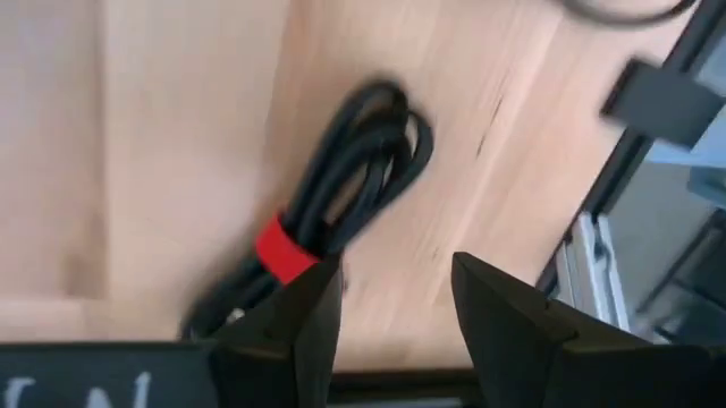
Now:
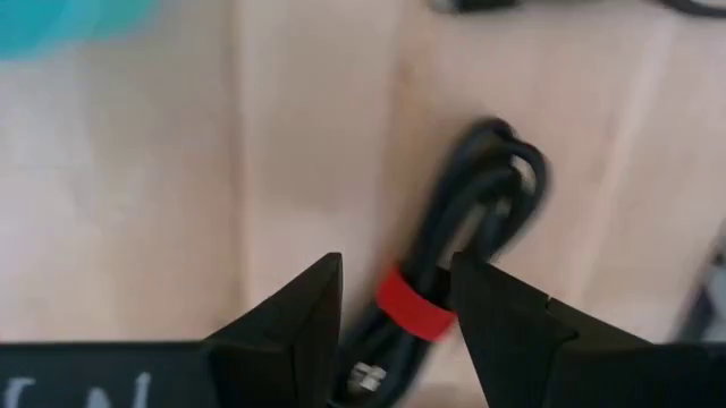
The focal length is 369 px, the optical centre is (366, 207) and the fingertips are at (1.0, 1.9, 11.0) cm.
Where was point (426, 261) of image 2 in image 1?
[306, 214]
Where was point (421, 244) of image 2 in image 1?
[302, 198]
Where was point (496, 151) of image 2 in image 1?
[390, 111]
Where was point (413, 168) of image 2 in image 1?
[305, 117]
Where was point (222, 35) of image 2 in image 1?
out of view
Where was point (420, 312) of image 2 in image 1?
[295, 260]
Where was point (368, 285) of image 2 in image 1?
[249, 233]
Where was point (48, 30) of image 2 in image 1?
out of view
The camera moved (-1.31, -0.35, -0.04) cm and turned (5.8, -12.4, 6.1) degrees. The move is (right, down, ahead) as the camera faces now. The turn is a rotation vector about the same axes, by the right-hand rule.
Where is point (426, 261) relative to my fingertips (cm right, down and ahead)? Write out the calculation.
Same point in image 1: (306, 214)
Lens distortion: small
With the camera's turn undone = (306, 214) rotated by (-5.8, 12.4, -6.1) degrees = (389, 253)
Disparity in x = 389 - 426 = -37 px
Pixels from centre = 389 - 366 = 23 px
Depth = (focal length * move right - pixels from centre * move ahead) / disparity = (369 * (-1.31) - 23 * (-0.04)) / (-37) = (-483.39 - (-0.92)) / (-37) = -482.47 / (-37) = 13.0 cm
Right of the camera = (x - centre x) * depth / focal length = (426 - 366) * 13.0 / 369 = 2.1 cm
Down from the camera = (y - centre y) * depth / focal length = (261 - 207) * 13.0 / 369 = 1.9 cm
Offset = (right, down, depth) - fingertips = (2.1, 1.9, 13.0) - (1.0, 1.9, 11.0) = (1.1, 0.0, 2.0) cm
Would closing now pinch that exact spot? no
